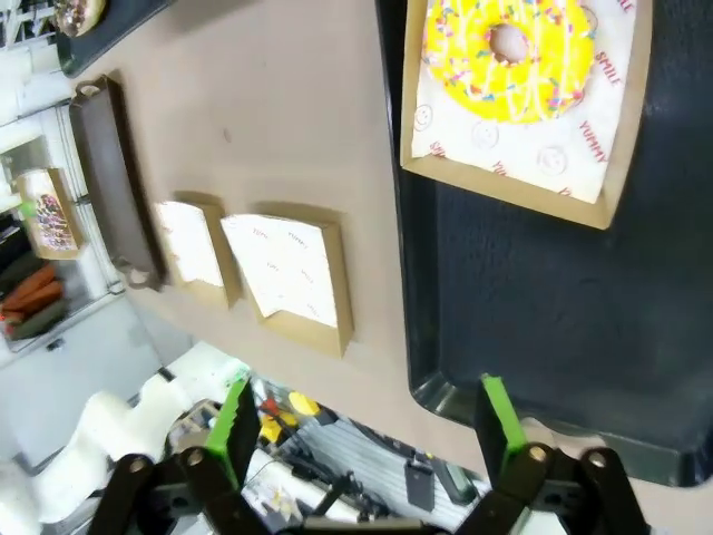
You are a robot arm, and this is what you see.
estimated depth of the yellow-iced donut at (514, 94)	184 millimetres
pixel (507, 430) camera range	100 millimetres
real distance the yellow-iced donut at (514, 94) to pixel (446, 138)	59 millimetres
pixel (548, 200) observed depth	208 millimetres
nearer of pixel (263, 314) and pixel (345, 90)	pixel (345, 90)
real distance pixel (345, 90) to pixel (417, 383)	257 millimetres
